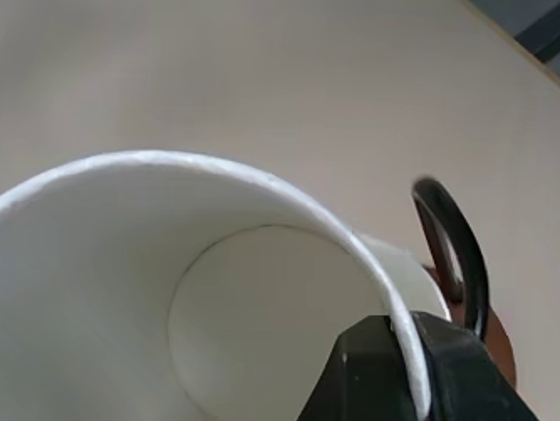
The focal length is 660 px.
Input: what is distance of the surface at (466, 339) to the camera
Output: 0.075 meters
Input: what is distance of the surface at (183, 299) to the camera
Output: 0.151 meters
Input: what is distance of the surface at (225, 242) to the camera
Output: 0.146 meters
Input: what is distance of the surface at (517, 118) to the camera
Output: 0.307 meters
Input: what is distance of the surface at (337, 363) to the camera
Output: 0.072 meters
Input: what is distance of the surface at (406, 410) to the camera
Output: 0.066 meters
